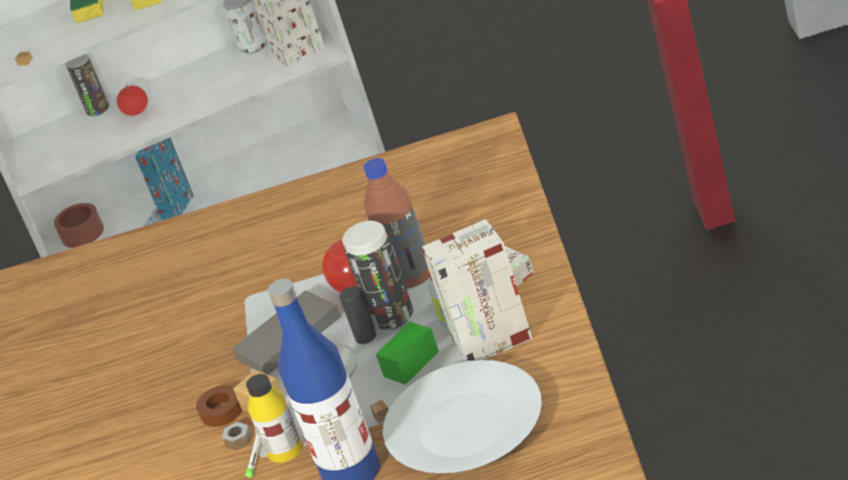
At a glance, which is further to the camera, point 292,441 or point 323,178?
point 323,178

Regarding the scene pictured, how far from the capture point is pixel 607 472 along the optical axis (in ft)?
8.285

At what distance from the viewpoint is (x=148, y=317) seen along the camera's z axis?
3.019m

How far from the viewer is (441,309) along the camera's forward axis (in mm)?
2796

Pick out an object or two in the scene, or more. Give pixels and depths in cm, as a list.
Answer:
- bottle [272,420]: 265.3 cm
- nut [236,436]: 273.1 cm

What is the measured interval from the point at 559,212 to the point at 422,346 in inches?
62.75

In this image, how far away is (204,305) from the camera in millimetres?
3006

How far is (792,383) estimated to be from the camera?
12.260ft

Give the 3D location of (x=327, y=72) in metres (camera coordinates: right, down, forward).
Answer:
(-0.217, -0.377, 4.782)

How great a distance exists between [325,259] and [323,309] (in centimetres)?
7.0

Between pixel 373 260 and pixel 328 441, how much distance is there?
306 millimetres

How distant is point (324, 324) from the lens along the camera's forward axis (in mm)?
2883

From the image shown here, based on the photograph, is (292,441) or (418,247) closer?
(292,441)

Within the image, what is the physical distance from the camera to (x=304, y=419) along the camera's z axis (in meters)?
2.554

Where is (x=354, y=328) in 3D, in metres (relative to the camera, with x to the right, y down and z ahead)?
(-0.093, 0.118, 2.825)

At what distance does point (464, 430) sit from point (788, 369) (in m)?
1.272

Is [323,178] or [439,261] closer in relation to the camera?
[439,261]

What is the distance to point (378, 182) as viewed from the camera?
282.9cm
